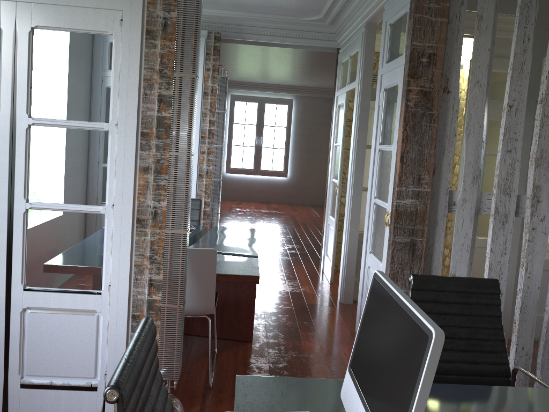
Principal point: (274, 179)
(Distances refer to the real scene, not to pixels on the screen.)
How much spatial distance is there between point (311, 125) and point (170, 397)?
33.5 feet

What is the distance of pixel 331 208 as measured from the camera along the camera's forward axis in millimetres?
5753

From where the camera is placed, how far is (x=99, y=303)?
98.3 inches

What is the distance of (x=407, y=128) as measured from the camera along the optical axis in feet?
7.86

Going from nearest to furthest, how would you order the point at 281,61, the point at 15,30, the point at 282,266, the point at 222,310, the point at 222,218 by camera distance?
the point at 15,30 → the point at 222,310 → the point at 282,266 → the point at 281,61 → the point at 222,218

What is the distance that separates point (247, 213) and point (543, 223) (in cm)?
790

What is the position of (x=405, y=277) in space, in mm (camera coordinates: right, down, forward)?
(679, 506, 2460)

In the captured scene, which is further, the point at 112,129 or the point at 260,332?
the point at 260,332

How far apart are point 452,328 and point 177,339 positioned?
4.50 feet

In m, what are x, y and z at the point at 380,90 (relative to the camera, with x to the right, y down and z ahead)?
(0.87, -0.72, 3.86)

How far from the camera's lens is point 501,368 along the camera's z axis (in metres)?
2.12

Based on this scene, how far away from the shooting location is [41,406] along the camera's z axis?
253 centimetres

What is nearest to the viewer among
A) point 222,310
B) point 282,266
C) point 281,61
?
point 222,310

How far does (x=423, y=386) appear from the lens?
3.25 ft

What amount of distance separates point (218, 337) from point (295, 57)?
539 centimetres

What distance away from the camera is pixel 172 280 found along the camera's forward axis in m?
2.46

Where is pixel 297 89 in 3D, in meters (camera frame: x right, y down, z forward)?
(0.59, -2.27, 11.95)

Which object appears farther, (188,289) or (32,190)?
(188,289)

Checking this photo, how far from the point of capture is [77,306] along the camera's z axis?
98.2 inches

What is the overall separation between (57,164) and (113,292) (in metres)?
0.72

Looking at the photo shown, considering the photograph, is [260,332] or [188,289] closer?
[188,289]

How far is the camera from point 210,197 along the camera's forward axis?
555cm

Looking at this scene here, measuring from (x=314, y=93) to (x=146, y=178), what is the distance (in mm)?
9972
